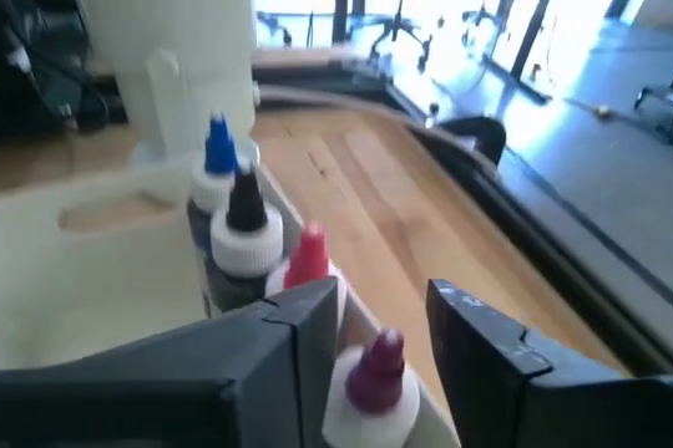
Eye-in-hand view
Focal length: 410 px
Question: If the gripper ignored the item closer to the image's top edge, which of the blue-tipped bottle near column 214, row 167 or the tall white cup would it pick?
1. the blue-tipped bottle 2. the tall white cup
Answer: 1. the blue-tipped bottle

Question: If this photo were flipped upside down, would the blue-tipped bottle near column 214, row 167 appear above the tall white cup?
1. no 2. yes
Answer: 2. yes

